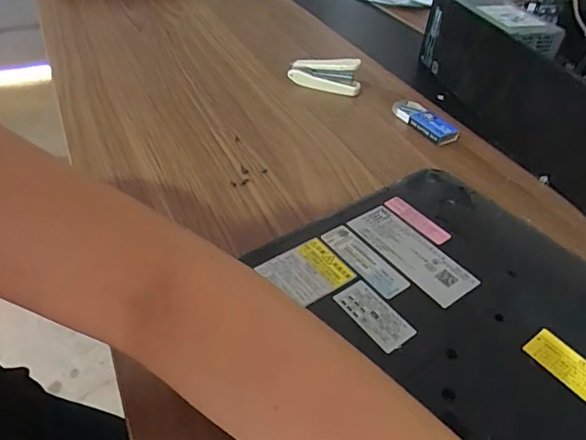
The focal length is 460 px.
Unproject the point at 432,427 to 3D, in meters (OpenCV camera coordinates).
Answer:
(0.054, 0.079, 0.175)

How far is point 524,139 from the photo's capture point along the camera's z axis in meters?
0.602

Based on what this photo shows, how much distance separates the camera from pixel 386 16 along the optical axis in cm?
91.6

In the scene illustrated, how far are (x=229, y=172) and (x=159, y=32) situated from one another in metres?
0.403

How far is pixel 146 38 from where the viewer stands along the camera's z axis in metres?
0.701

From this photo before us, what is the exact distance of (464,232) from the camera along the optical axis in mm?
355

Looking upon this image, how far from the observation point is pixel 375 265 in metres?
0.318

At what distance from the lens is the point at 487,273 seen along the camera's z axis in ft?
1.043

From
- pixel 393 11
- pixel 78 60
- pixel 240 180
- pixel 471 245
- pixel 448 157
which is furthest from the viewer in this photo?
pixel 393 11

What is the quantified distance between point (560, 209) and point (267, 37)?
0.503 meters

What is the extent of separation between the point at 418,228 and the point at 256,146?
0.688 ft

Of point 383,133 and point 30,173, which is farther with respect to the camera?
point 383,133

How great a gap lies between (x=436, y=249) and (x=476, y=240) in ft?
0.127

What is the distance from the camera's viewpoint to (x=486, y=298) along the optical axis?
0.985 feet

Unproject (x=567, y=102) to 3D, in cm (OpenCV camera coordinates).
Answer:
(32.5, -13.9, 54.0)

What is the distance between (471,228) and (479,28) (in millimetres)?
309

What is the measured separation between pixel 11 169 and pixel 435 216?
0.945ft

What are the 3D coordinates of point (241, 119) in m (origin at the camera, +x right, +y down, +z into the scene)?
(-0.059, -0.115, 0.522)

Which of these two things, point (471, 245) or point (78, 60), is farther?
point (78, 60)

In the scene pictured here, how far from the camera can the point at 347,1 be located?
3.193 feet

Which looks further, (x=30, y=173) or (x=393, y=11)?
(x=393, y=11)

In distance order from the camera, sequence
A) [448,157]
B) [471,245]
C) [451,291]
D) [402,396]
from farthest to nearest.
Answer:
[448,157]
[471,245]
[451,291]
[402,396]

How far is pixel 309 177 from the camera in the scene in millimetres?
457
